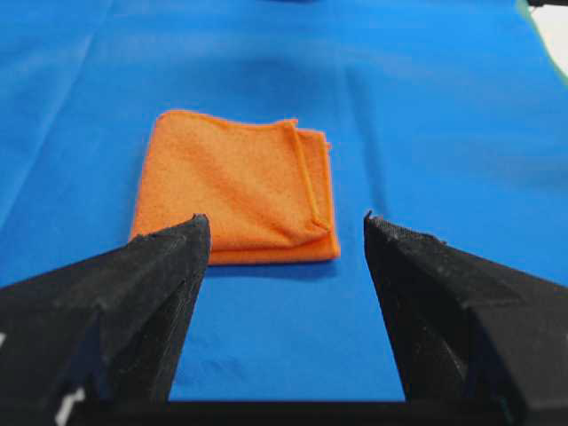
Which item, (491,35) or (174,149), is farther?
(491,35)

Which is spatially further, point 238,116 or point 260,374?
point 238,116

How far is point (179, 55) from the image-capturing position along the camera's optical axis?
1.980ft

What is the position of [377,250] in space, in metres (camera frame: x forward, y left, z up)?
(0.151, -0.028, -0.011)

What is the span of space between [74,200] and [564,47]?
58.6 cm

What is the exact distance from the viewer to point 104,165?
1.531 feet

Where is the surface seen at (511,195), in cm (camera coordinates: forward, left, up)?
(47.1, -19.8, 1.2)

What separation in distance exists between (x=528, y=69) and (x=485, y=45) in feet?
0.203

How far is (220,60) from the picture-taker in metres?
0.601

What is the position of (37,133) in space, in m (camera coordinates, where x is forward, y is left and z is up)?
(0.492, 0.207, 0.066)

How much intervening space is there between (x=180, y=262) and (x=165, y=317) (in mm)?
16

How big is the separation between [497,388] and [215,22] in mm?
634

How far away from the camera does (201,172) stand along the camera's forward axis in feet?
1.444

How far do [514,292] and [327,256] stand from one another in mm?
298

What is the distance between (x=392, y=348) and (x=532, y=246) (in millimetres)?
334

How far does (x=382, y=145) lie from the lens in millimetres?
509

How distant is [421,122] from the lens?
540mm

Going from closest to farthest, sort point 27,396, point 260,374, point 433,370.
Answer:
point 27,396 → point 433,370 → point 260,374

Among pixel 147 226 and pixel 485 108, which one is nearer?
pixel 147 226

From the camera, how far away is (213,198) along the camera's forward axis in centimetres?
42.3

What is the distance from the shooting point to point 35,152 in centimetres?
47.4

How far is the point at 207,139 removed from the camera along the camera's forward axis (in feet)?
1.518

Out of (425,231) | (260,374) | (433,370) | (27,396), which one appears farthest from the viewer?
(425,231)
